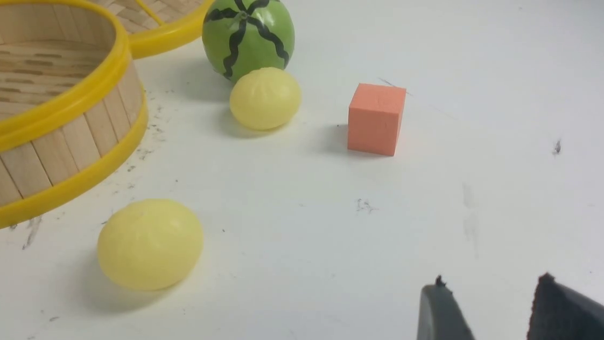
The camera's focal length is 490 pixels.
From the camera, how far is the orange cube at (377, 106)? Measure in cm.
32.3 cm
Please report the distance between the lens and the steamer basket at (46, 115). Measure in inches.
11.3 in
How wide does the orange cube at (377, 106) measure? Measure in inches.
1.4 in
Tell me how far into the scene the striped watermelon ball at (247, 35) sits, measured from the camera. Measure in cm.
36.6 cm
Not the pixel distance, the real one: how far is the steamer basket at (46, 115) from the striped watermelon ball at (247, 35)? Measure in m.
0.154 m
